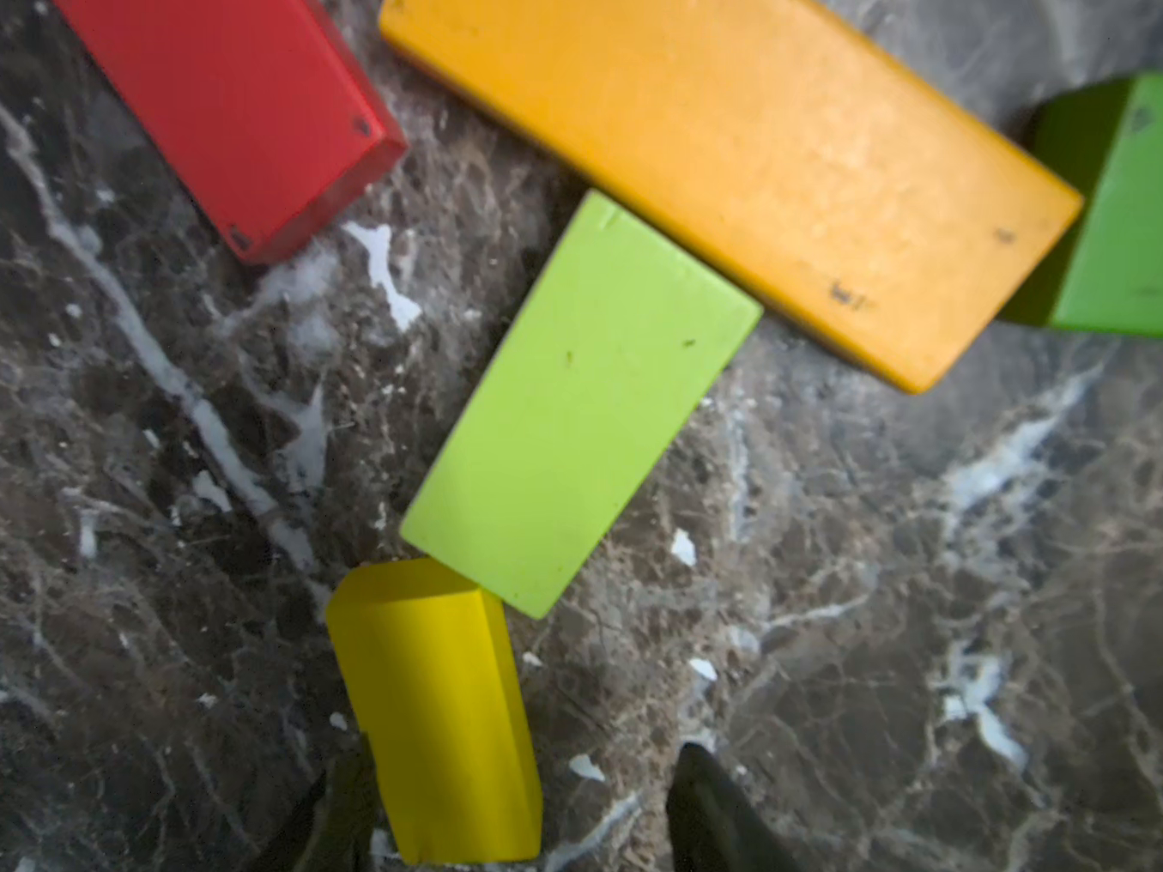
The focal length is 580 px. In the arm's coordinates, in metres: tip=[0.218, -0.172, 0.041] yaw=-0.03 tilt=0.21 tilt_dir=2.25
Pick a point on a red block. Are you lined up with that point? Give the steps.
Red block: at (202, 23)
Spot straight below the gripper: (523, 691)
Error right in the picture ≈ -0.043 m
Error up in the picture ≈ 0.104 m
Picture right, in the arm's axes = (cos(yaw), sin(yaw)) = (cos(-0.03), sin(-0.03)) = (1.000, -0.030)
Picture up, in the arm's axes = (-sin(yaw), cos(yaw)) = (0.030, 1.000)
Move = error right × picture right + error up × picture up = -0.043 × (1.000, -0.030) + 0.104 × (0.030, 1.000) = (-0.040, 0.105) m
New position = tip + move = (0.218, -0.172) + (-0.040, 0.105) = (0.178, -0.067) m
Length of the move = √((-0.040)² + 0.105²) = 0.112 m
Lined up (within 0.02 m)? 0.112 ≥ 0.02, so no
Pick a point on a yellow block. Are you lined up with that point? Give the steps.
Yellow block: at (671, 66)
Spot straight below the gripper: (523, 691)
Error right in the picture ≈ 0.019 m
Error up in the picture ≈ 0.098 m
Picture right, in the arm's axes = (cos(yaw), sin(yaw)) = (cos(-0.03), sin(-0.03)) = (1.000, -0.030)
Picture up, in the arm's axes = (-sin(yaw), cos(yaw)) = (0.030, 1.000)
Move = error right × picture right + error up × picture up = 0.019 × (1.000, -0.030) + 0.098 × (0.030, 1.000) = (0.022, 0.097) m
New position = tip + move = (0.218, -0.172) + (0.022, 0.097) = (0.240, -0.075) m
Length of the move = √(0.022² + 0.097²) = 0.099 m
Lined up (within 0.02 m)? 0.099 ≥ 0.02, so no
